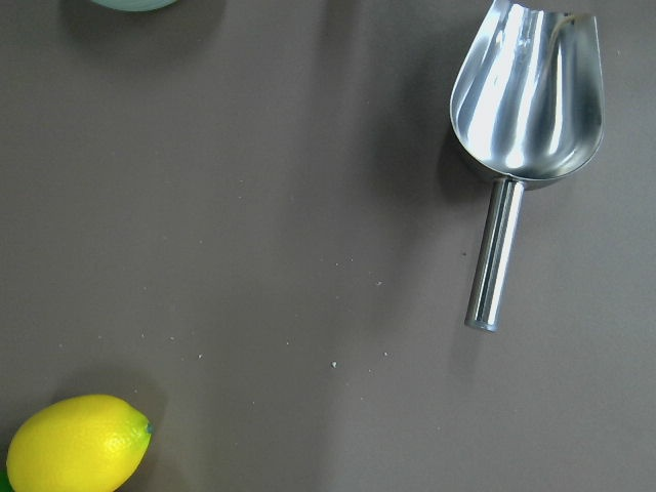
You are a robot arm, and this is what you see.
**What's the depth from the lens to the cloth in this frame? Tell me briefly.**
I don't see any cloth in this image.

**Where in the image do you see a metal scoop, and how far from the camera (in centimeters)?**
524,113, 32.0 cm

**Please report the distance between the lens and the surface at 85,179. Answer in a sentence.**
The surface at 85,179 has a depth from the camera of 36.2 cm.

